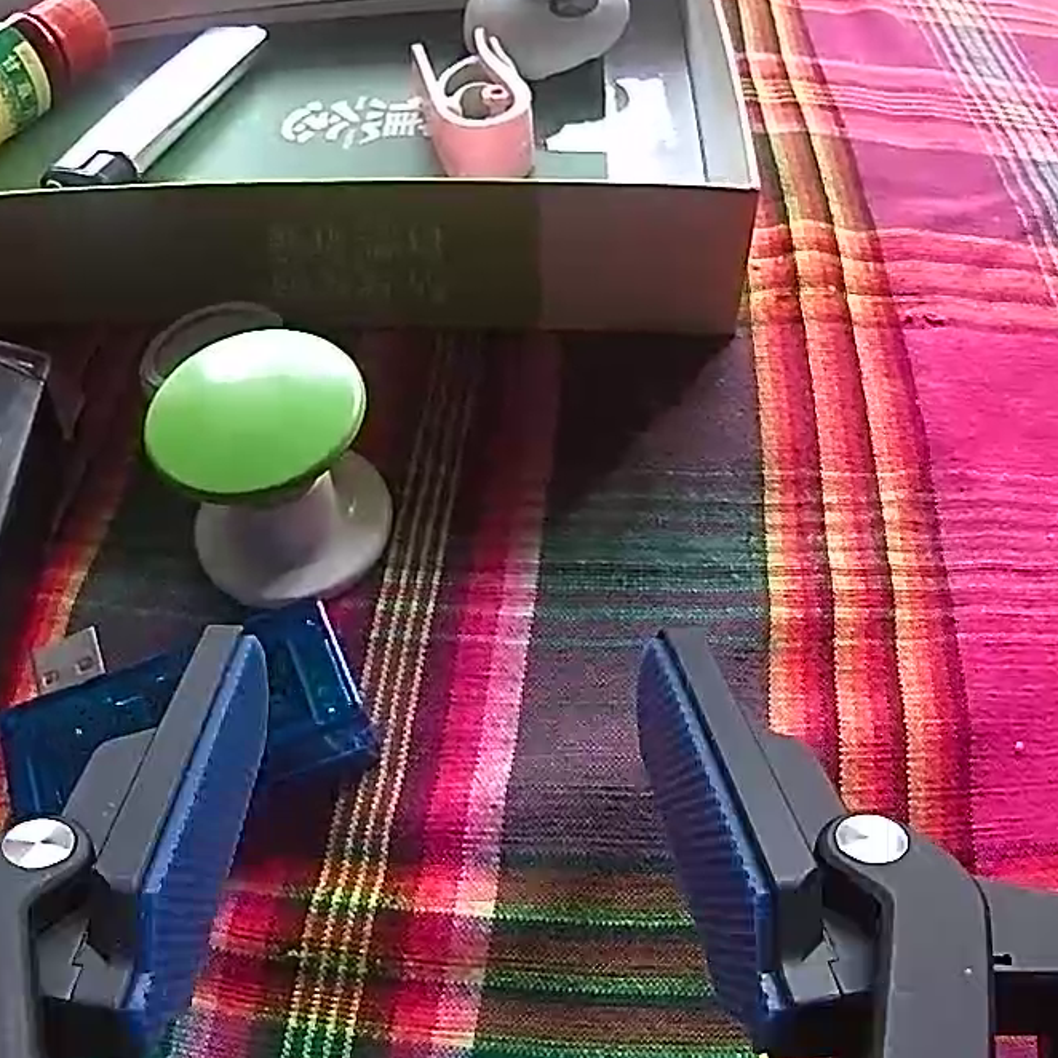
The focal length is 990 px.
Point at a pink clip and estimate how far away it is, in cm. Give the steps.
Position in the image: (470, 101)
Edge pixels: (424, 117), (531, 98)
Apparent span = sqrt((531 - 424)**2 + (117 - 98)**2) = 109 px
True span ~ 2.4 cm
Distance = focal length * true span / apparent span = 990 * 2.4 / 109 = 21.8 cm
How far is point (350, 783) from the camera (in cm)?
13.4
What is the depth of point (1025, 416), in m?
0.162
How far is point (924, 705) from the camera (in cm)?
12.9
